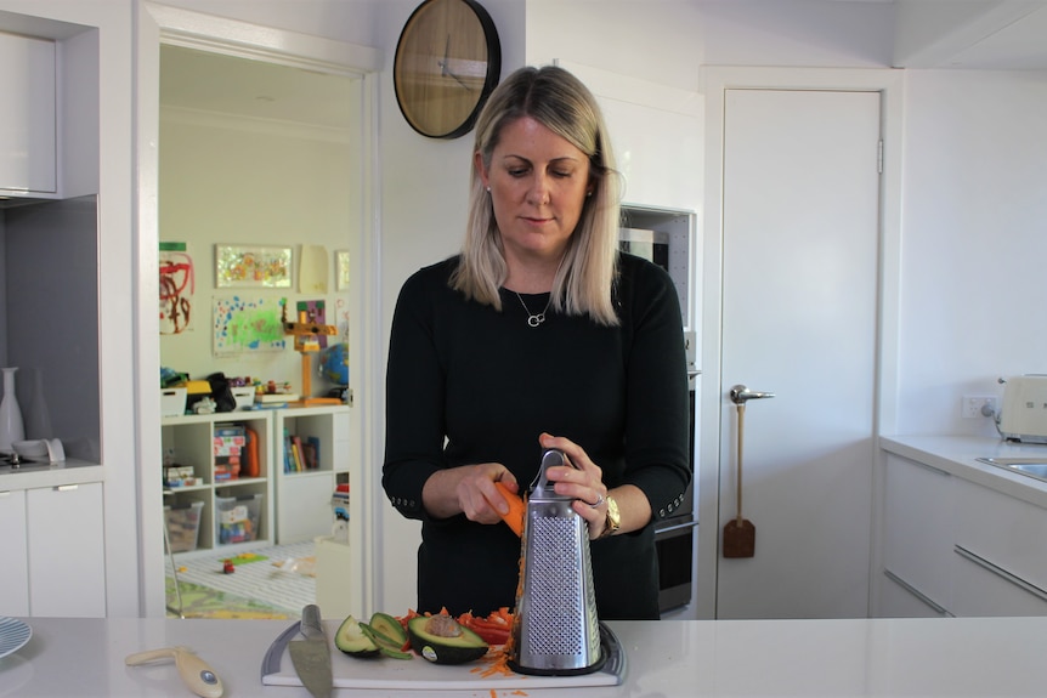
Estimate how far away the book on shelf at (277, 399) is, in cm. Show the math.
Edges: (255, 400), (299, 399)
Physical span ~ 25.7 cm
Span in the image = sqrt((299 - 255)**2 + (400 - 399)**2) = 44 px
Focal length ~ 950 px
Distance from the camera = focal length * physical span / span in the image = 950 * 25.7 / 44 = 554.9 cm
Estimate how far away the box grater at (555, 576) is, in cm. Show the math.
Edges: (554, 448), (554, 675)
Physical span ~ 26.2 cm
Span in the image = 675 - 448 = 227 px
Distance from the camera = focal length * physical span / span in the image = 950 * 26.2 / 227 = 109.6 cm
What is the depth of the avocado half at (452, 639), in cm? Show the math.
Edges: (408, 619), (475, 660)
Physical span ~ 9.4 cm
Span in the image = sqrt((475 - 408)**2 + (660 - 619)**2) = 79 px
Distance from the camera = focal length * physical span / span in the image = 950 * 9.4 / 79 = 113.0 cm
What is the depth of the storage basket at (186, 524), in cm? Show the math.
Edges: (191, 502), (191, 550)
Physical span ~ 26.7 cm
Span in the image = 550 - 502 = 48 px
Distance from the camera = focal length * physical span / span in the image = 950 * 26.7 / 48 = 528.4 cm
